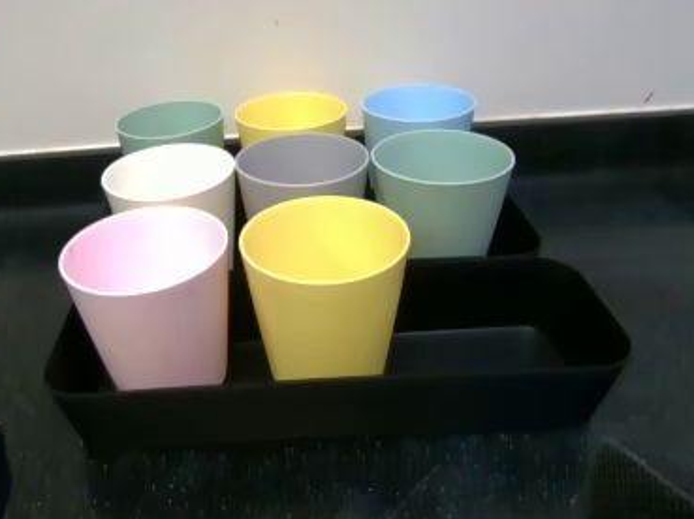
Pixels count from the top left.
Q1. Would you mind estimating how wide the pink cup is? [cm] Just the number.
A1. 6.6

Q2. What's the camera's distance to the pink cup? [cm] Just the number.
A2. 24.2

